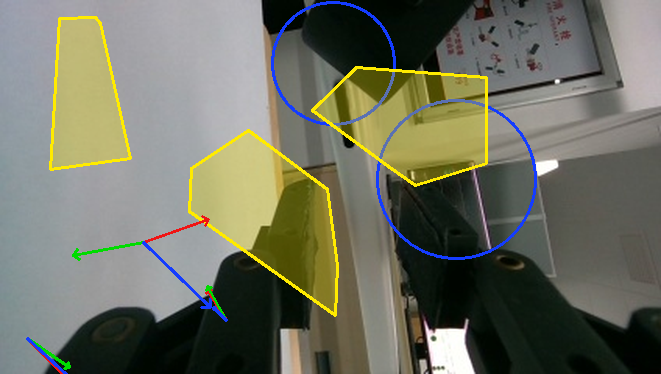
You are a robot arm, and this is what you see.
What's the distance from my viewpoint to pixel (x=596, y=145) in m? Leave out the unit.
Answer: 1.8
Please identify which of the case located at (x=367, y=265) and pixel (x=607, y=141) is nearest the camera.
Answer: case located at (x=367, y=265)
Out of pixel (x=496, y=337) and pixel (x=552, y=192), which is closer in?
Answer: pixel (x=496, y=337)
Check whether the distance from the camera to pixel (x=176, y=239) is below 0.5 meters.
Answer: yes
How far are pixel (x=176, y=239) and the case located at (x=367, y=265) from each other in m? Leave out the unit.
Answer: 0.2
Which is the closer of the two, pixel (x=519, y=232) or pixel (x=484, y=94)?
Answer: pixel (x=484, y=94)
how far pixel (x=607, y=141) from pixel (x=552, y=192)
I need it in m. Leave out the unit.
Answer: 0.6
